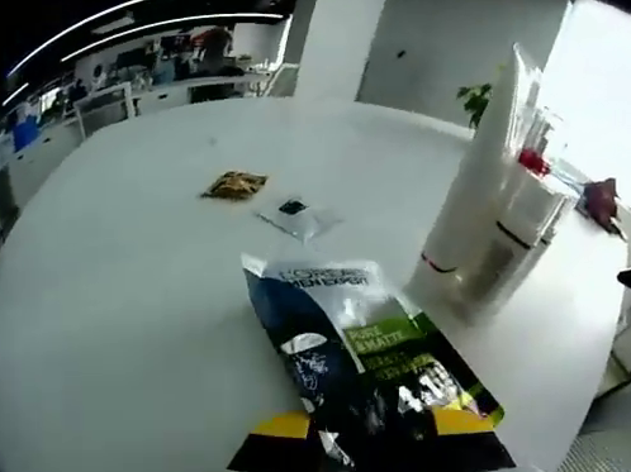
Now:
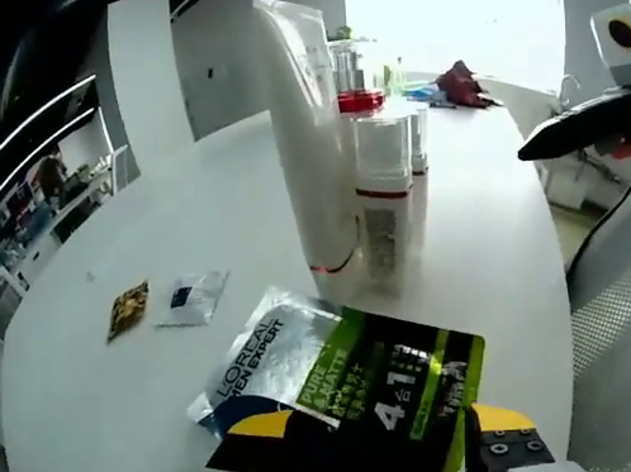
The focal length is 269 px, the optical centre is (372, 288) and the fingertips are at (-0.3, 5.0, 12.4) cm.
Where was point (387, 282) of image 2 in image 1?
[468, 306]
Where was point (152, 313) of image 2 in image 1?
[259, 202]
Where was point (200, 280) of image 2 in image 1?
[317, 207]
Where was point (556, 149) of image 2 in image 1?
out of view
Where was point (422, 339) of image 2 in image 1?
[462, 377]
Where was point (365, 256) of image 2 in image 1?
[468, 275]
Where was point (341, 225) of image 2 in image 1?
[469, 241]
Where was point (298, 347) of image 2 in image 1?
[367, 302]
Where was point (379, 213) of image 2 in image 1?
[502, 249]
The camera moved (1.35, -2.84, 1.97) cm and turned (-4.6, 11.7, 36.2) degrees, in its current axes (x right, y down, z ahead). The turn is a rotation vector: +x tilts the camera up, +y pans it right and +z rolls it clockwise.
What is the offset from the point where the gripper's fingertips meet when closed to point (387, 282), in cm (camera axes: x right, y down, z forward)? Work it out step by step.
Match in image 1: (468, 306)
Lens distortion: small
Without the rotation = (468, 306) rotated by (4.6, -11.7, -36.2) degrees = (399, 244)
Disparity in y = 244 − 282 = -38 px
Pixels from centre = 244 − 288 = -44 px
Depth = (focal length × move down − pixels from centre × move ahead) / disparity = (269 × (-2.84) − (-44) × 1.97) / (-38) = (-763.96 − (-86.68)) / (-38) = -677.28 / (-38) = 17.8 cm
Right of the camera = (x − centre x) × depth / focal length = (387 − 372) × 17.8 / 269 = 1.0 cm
Down from the camera = (y − centre y) × depth / focal length = (282 − 288) × 17.8 / 269 = -0.4 cm
Offset = (right, down, depth) − fingertips = (1.0, -0.4, 17.8) − (-0.3, 5.0, 12.4) = (1.3, -5.4, 5.4) cm
Between the fingers? no
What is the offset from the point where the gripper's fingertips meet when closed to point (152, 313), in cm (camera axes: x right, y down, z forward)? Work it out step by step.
Match in image 1: (259, 202)
Lens distortion: too large to triangulate
Depth ≈ 19.3 cm
Right of the camera ≈ -21.0 cm
Down from the camera ≈ 2.4 cm
Offset = (right, down, depth) − fingertips = (-21.0, 2.4, 19.3) − (-0.3, 5.0, 12.4) = (-20.7, -2.6, 6.9) cm
Between the fingers? no
